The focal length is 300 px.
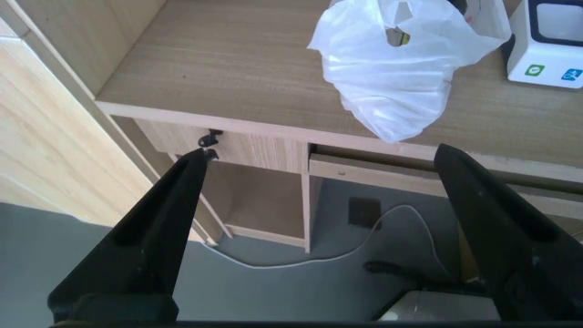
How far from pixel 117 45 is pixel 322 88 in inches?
12.80

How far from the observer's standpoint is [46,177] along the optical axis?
0.68 metres

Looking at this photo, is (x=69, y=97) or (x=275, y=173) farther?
(x=275, y=173)

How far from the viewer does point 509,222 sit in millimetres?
86

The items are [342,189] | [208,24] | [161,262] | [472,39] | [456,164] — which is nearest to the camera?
[161,262]

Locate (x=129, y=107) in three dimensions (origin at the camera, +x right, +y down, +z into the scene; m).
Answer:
(-0.233, -0.087, 0.427)

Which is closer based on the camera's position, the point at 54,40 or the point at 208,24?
the point at 54,40

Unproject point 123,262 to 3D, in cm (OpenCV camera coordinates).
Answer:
(-4.3, 2.4, 7.5)

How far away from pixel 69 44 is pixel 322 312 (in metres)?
0.89

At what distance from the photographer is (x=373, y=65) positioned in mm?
325

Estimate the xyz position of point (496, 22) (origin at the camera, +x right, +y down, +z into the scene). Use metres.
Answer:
(0.273, -0.195, 0.393)

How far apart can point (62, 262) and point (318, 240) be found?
88.2 centimetres

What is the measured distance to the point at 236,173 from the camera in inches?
37.34

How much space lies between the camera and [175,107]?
41.7 centimetres

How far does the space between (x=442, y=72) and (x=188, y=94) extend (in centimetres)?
33.0

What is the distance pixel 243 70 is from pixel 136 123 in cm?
21.7

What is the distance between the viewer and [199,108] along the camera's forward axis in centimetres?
41.4

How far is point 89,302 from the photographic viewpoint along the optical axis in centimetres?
6.3

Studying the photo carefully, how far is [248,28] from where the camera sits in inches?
19.70

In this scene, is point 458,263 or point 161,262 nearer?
point 161,262

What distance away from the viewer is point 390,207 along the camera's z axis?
106.2 cm

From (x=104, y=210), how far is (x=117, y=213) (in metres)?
0.04

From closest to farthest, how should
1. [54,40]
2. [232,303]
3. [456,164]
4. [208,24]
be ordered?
[456,164] < [54,40] < [208,24] < [232,303]
